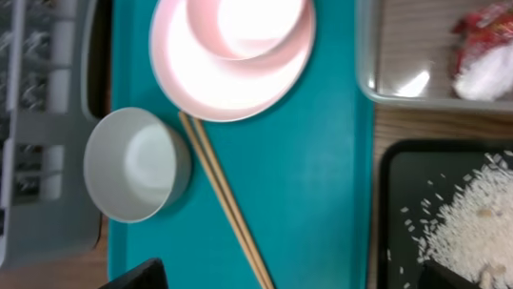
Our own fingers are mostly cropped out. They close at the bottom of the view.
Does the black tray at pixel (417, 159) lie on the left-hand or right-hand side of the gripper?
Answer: right
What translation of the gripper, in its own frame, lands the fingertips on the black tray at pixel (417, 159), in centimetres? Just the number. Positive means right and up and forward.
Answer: 11.9, -4.8, 19.6
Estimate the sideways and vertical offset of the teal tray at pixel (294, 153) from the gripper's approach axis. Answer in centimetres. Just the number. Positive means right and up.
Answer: 0.3, -5.4
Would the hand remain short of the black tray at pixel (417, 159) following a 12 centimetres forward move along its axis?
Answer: Yes
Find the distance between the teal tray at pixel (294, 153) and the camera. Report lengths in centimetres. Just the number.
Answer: 32.3
